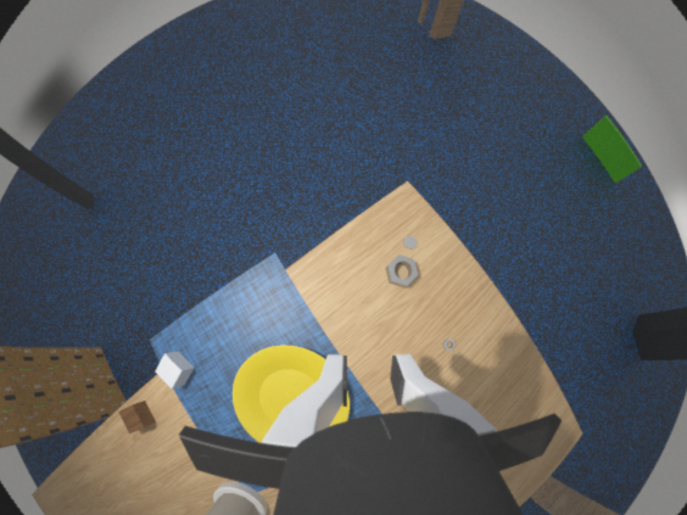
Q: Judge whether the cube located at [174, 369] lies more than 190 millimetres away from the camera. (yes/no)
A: Yes
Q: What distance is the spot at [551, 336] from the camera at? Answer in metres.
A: 1.063 metres
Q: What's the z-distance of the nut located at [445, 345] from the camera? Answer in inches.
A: 12.9 inches
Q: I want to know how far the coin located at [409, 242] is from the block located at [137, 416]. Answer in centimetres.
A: 52.1 centimetres
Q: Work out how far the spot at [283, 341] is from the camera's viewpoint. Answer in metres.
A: 0.334 metres
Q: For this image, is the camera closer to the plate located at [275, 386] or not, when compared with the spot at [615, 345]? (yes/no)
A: Yes
